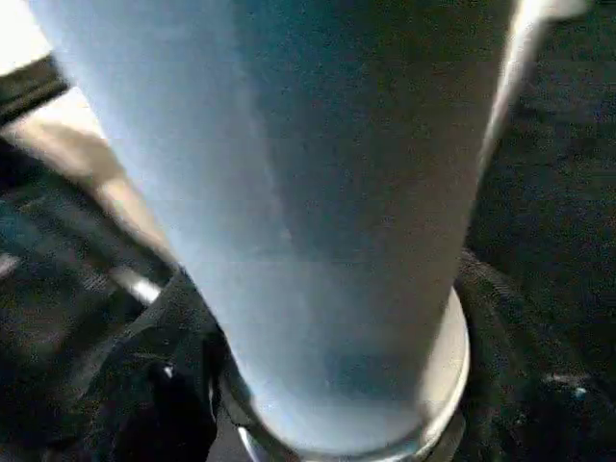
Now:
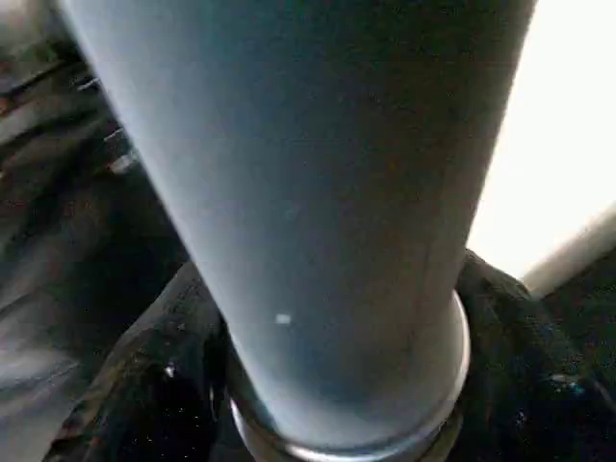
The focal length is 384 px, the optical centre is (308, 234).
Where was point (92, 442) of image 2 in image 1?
on the gripper
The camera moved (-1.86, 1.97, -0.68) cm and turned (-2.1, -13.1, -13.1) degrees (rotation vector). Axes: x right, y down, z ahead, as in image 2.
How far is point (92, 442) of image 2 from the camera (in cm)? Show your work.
Same point in image 1: it moves with the camera, so can't triangulate
Depth ≈ 5.5 cm
